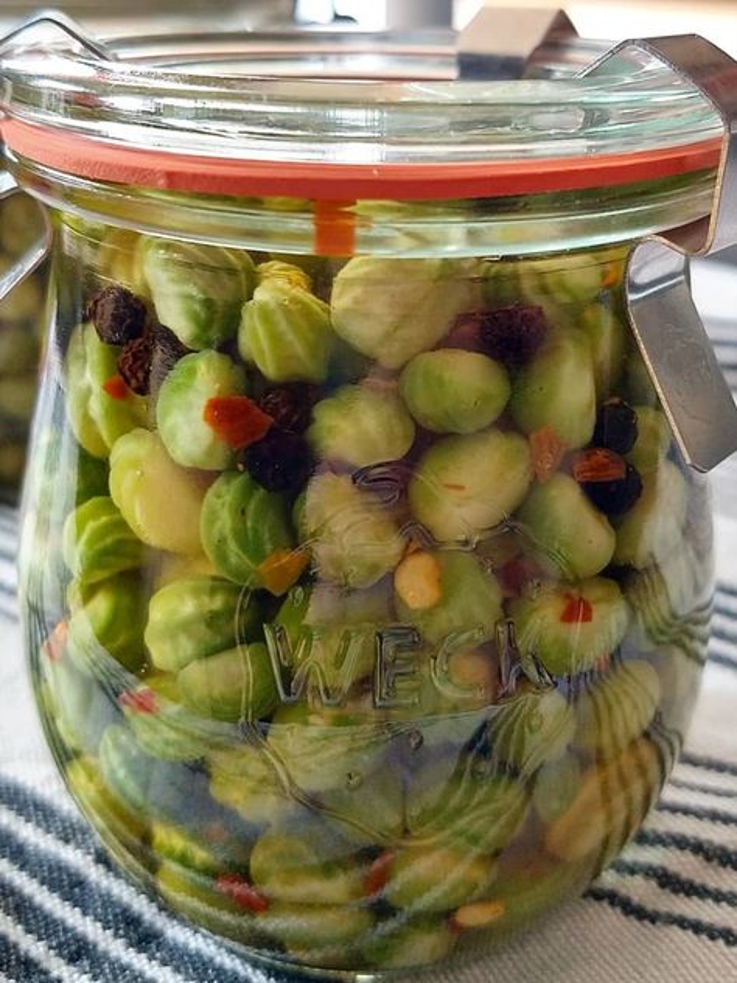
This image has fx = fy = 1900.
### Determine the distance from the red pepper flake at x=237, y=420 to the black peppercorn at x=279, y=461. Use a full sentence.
A string stretched from the red pepper flake at x=237, y=420 to the black peppercorn at x=279, y=461 would measure 0.5 cm.

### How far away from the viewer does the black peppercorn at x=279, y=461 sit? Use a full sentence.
Looking through the camera, the black peppercorn at x=279, y=461 is about 15.3 cm away.

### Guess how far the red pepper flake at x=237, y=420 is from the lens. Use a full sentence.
The scene depth at the red pepper flake at x=237, y=420 is 15.4 cm.

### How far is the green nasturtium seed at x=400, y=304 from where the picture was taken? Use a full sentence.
The green nasturtium seed at x=400, y=304 is at a depth of 15.2 cm.

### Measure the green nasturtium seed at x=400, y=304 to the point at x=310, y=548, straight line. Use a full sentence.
The point at x=310, y=548 lies at a distance from the green nasturtium seed at x=400, y=304 of about 2.1 cm.

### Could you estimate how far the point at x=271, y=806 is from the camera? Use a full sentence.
By my estimate, the point at x=271, y=806 is 16.1 cm from the camera.

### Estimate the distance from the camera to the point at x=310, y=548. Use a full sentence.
Seen from the camera, the point at x=310, y=548 lies at a depth of 15.4 cm.

